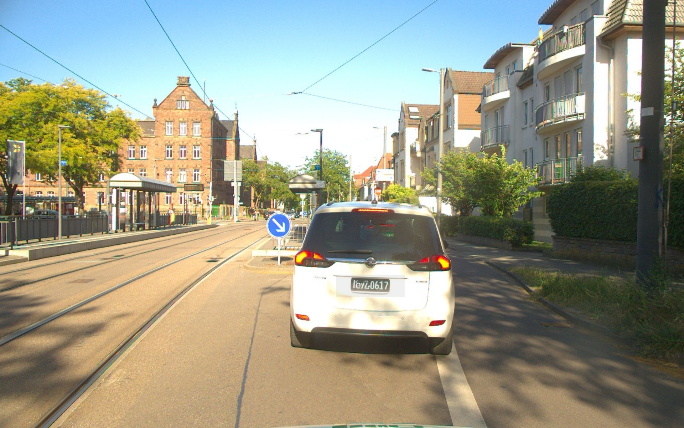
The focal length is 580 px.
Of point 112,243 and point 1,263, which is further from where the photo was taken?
point 112,243

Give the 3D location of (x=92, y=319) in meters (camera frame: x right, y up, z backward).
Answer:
(-3.65, -1.47, -8.22)

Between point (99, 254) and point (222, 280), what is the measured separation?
9.81 m

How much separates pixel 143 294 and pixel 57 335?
3.54 metres

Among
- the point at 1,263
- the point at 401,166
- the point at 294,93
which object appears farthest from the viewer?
the point at 401,166

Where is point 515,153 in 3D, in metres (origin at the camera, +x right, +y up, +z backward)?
(10.09, 3.29, -34.56)

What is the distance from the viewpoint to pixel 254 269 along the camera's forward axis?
14523mm

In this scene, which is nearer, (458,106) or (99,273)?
(99,273)

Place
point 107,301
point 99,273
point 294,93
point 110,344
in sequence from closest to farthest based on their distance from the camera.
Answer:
point 110,344 → point 107,301 → point 99,273 → point 294,93

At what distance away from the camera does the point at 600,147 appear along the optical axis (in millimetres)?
24941

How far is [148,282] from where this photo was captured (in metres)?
12.4

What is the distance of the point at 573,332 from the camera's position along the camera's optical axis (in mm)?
7811

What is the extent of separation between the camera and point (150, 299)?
10031 millimetres

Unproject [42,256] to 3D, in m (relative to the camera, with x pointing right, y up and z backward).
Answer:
(-9.49, -1.37, -17.87)

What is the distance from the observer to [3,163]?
49.1 metres

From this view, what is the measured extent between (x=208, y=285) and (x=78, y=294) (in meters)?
2.49

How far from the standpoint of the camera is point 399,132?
2814 inches

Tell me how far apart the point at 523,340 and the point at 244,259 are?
1222 cm

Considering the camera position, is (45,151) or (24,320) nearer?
(24,320)

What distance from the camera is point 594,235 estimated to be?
16917mm

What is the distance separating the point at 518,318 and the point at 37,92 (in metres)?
54.7

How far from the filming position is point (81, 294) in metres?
10.5

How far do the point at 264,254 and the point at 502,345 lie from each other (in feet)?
38.2
